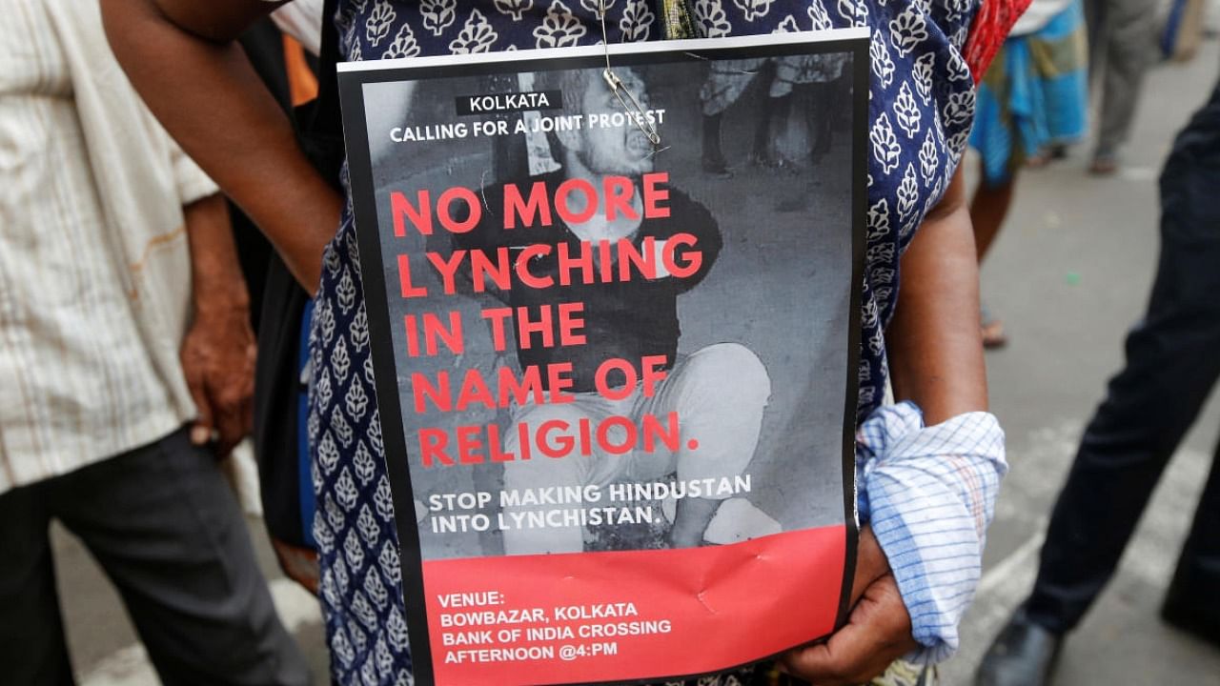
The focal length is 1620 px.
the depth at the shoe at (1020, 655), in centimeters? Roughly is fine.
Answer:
203
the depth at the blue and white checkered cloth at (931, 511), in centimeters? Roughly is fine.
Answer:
101
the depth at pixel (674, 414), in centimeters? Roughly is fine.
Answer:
95
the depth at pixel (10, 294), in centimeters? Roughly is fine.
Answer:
140
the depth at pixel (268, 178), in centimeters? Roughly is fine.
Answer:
107
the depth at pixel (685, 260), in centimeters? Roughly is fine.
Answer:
92
